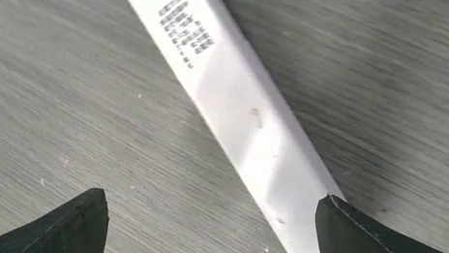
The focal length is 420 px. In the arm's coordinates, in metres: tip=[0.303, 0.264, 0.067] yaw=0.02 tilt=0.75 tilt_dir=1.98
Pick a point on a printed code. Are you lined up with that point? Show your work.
Printed code: at (190, 36)
Where the gripper would land if lowered straight down: (236, 180)
Error right in the image ≈ -0.019 m
Error up in the image ≈ 0.059 m
Image right, in the arm's axes = (cos(yaw), sin(yaw)) = (cos(0.02), sin(0.02)) = (1.000, 0.020)
Image up, in the arm's axes = (-sin(yaw), cos(yaw)) = (-0.020, 1.000)
Move = error right × image right + error up × image up = -0.019 × (1.000, 0.020) + 0.059 × (-0.020, 1.000) = (-0.020, 0.059) m
Target = tip + move = (0.303, 0.264) + (-0.020, 0.059) = (0.283, 0.323) m
Distance to move = √((-0.020)² + 0.059²) = 0.062 m
Lined up (within 0.02 m)? 0.062 ≥ 0.02, so no
